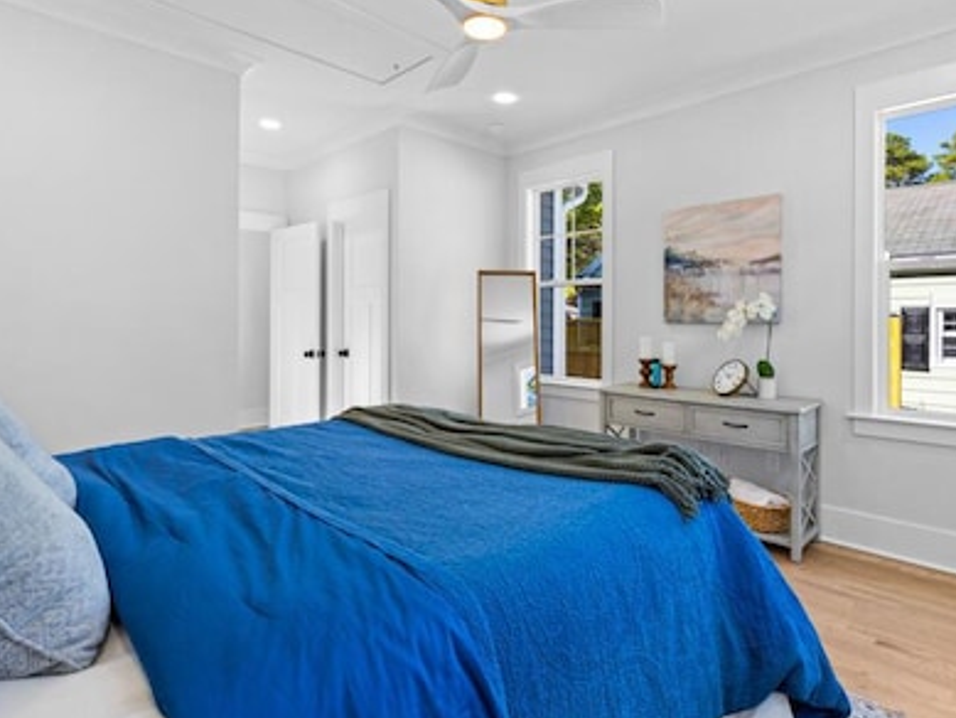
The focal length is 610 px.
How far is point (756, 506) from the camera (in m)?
3.152
